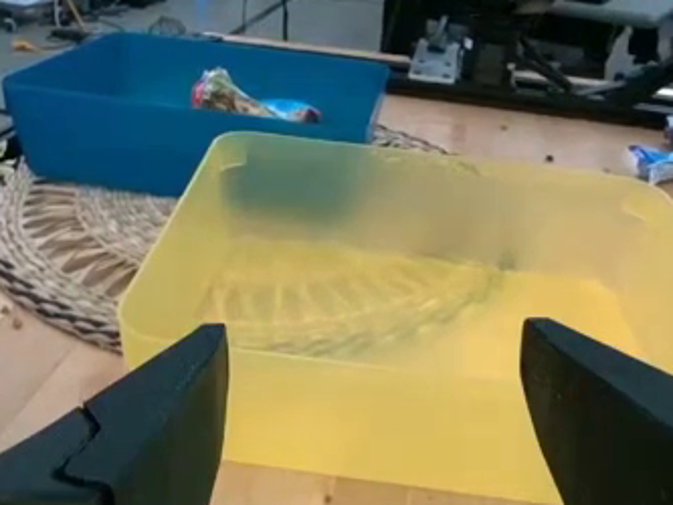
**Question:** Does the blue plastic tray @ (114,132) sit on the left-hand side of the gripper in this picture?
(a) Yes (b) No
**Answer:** (a) Yes

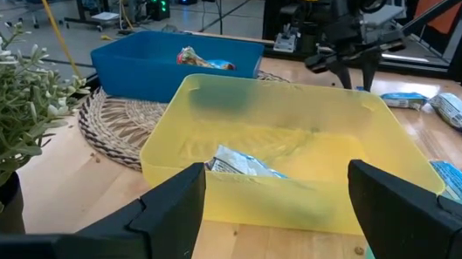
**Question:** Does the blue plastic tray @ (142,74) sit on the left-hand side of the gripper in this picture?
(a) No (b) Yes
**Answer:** (b) Yes

